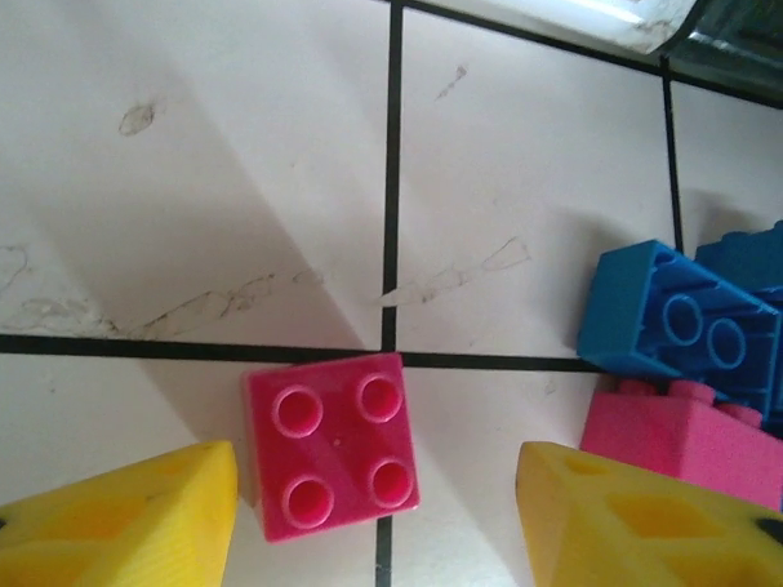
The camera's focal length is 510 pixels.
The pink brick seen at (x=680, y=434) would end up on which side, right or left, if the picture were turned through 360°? Right.
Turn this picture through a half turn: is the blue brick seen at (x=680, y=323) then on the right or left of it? Left.
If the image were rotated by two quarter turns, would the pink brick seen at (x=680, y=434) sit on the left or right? Left.
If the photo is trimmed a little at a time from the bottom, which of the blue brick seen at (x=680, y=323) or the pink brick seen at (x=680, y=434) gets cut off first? The pink brick.
